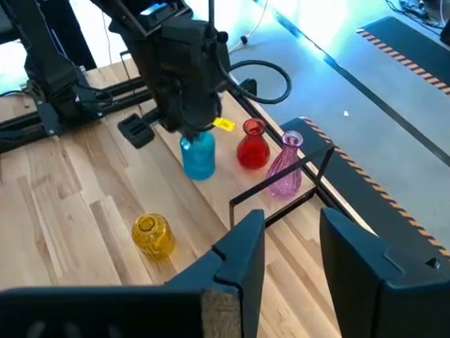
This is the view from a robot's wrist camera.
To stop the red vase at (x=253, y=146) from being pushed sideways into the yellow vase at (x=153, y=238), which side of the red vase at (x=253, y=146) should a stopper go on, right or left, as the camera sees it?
left
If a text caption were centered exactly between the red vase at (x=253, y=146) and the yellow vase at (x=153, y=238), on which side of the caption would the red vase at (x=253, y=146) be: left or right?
right
